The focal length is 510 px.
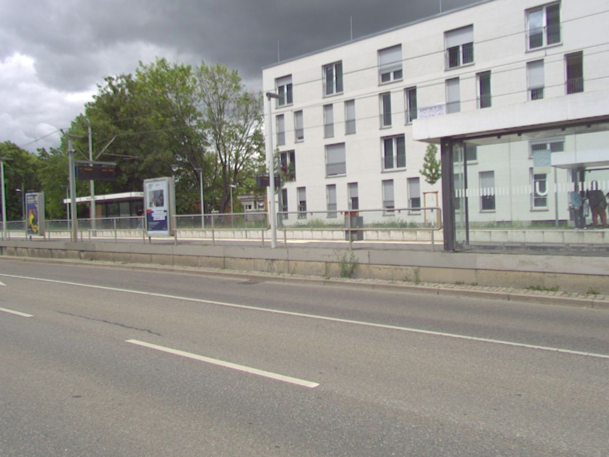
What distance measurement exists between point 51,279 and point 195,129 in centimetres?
4524

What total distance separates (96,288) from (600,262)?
11.6 m

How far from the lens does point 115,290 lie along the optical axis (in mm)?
12632

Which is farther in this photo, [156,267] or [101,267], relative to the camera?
[101,267]

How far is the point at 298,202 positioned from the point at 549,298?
32.8 metres

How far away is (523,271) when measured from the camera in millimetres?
9436

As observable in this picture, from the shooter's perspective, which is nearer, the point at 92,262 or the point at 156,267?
the point at 156,267

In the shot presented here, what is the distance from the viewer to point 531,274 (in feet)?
30.7

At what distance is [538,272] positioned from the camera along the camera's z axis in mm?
9281

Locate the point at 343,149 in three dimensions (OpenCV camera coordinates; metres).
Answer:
(2.92, -5.79, 38.42)

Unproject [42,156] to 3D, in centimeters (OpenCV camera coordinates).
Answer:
(-3273, -875, 6176)

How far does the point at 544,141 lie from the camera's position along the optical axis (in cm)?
1130

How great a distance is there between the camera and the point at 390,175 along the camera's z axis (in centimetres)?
3604

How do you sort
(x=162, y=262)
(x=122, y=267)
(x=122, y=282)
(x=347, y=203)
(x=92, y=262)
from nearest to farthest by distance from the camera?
(x=122, y=282) → (x=162, y=262) → (x=122, y=267) → (x=92, y=262) → (x=347, y=203)

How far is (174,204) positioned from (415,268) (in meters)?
8.65

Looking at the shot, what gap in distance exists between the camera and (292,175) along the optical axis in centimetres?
4166

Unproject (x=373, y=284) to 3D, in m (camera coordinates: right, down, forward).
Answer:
(1.53, 1.20, 11.37)

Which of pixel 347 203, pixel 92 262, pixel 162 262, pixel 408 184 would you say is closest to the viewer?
pixel 162 262

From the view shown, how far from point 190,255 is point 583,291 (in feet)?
34.3

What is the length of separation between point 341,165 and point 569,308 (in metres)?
30.7

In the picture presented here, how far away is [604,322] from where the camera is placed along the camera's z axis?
25.0 feet

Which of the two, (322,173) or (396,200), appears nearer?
(396,200)

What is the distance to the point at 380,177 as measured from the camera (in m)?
36.3
